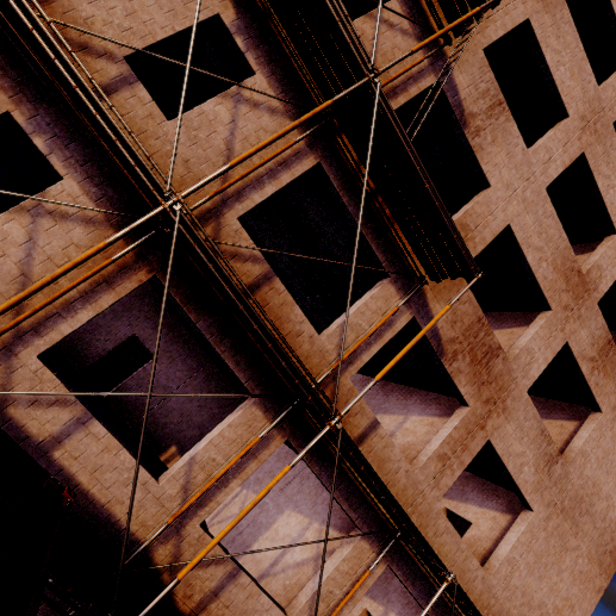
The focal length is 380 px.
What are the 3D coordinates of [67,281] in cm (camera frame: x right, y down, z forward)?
(-383, -41, 596)

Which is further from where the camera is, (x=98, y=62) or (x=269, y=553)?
(x=269, y=553)

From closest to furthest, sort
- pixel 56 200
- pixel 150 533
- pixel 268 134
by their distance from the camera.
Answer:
pixel 56 200
pixel 150 533
pixel 268 134

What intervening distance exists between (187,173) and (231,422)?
4590 mm

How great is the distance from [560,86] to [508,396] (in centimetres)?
892

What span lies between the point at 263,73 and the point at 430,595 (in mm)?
12081

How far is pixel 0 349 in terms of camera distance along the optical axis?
5.56m

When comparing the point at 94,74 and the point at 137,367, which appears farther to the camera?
the point at 137,367

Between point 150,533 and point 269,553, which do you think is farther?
point 269,553

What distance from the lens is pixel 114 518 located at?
20.2 ft

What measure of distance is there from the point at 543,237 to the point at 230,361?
938 cm

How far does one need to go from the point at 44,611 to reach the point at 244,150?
8401mm

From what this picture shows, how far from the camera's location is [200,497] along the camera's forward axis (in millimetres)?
6745

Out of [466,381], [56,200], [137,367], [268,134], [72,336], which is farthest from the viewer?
[137,367]

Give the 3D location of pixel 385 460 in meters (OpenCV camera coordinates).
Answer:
(1.72, 3.43, 8.48)

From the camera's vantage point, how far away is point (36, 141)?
19.2ft

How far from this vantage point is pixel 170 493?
257 inches

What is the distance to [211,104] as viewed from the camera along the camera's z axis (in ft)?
23.0

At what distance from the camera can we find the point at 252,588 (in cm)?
710

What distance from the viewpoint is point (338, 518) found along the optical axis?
31.1 feet

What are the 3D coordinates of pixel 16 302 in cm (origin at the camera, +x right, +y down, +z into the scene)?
(-332, -6, 424)

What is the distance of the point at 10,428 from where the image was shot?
220 inches

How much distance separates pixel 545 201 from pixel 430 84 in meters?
4.71
